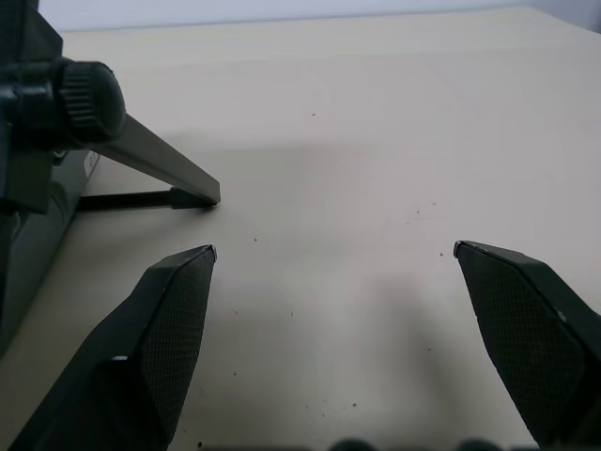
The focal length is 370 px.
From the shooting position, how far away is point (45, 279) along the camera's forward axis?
0.460ft

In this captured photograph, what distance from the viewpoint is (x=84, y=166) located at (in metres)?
0.169

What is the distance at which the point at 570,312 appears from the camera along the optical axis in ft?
0.212

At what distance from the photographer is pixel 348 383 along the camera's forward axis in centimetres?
10.8

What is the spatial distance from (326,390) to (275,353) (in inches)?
0.73

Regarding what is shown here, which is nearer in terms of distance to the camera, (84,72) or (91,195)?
(84,72)

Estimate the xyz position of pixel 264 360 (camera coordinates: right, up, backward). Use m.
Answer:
(-0.009, -0.041, -0.111)

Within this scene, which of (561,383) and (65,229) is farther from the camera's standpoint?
(65,229)

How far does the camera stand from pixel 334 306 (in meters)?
0.126

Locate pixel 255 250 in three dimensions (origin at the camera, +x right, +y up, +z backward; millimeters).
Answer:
(-16, -10, -146)

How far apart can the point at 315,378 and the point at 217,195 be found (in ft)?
0.286

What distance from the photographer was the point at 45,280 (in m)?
0.140

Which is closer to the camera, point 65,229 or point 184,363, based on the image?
point 184,363

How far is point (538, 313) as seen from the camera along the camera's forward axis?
68 mm

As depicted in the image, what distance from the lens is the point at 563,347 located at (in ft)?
0.204

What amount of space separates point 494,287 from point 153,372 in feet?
0.241

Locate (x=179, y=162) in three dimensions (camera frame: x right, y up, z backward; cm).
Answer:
(-3.9, 2.1, -12.5)

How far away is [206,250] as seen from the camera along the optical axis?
96 millimetres

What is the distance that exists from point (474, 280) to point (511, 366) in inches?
0.93

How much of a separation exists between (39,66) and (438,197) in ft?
0.489

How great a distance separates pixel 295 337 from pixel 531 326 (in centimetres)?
6.8

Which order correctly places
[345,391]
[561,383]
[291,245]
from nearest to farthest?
[561,383]
[345,391]
[291,245]

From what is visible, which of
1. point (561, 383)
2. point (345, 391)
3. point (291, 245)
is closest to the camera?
point (561, 383)
